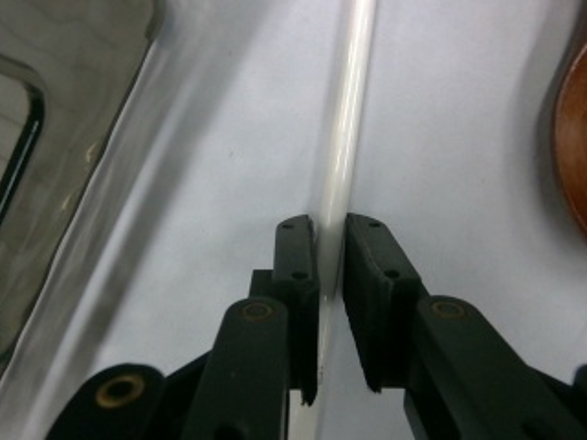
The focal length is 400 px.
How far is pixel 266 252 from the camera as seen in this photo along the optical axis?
0.111 metres

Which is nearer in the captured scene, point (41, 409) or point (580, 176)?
point (580, 176)

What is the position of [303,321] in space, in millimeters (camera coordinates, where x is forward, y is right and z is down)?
(67, 2, 17)

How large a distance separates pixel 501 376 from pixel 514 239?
0.232 feet

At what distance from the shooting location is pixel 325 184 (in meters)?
0.108

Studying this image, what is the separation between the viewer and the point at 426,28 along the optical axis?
0.102 m

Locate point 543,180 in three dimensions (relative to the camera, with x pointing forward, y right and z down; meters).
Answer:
(0.106, 0.067, -0.011)

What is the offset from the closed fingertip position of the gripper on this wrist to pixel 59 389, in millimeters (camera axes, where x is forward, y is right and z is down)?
(4, -79, 43)

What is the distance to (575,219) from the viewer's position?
0.095 metres

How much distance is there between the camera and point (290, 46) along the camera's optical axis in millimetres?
104

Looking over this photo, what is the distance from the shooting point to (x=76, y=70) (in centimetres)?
8.0

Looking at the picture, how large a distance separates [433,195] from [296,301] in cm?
5.8

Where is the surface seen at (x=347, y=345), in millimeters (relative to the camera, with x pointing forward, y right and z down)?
(105, 14, 33)

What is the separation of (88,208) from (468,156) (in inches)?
4.11

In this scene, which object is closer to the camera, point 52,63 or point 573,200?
point 52,63

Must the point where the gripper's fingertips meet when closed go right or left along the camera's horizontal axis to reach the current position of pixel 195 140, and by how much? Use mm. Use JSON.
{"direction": "left", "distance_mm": 36}

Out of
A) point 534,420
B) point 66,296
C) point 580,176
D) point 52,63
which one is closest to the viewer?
point 534,420

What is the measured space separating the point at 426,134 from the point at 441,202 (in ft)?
0.061

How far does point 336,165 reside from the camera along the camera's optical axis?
0.350 feet

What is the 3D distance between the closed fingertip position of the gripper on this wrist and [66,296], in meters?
0.076

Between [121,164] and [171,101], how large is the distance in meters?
0.022

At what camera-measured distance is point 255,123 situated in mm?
106

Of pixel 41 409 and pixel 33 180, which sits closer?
pixel 33 180

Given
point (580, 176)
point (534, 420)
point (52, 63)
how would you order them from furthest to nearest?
point (580, 176) > point (52, 63) > point (534, 420)

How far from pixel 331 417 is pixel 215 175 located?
0.252ft

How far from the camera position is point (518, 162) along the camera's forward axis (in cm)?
10.6

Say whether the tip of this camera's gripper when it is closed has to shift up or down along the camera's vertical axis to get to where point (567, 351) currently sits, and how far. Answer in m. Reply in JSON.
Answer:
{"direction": "down", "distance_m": 0.030}
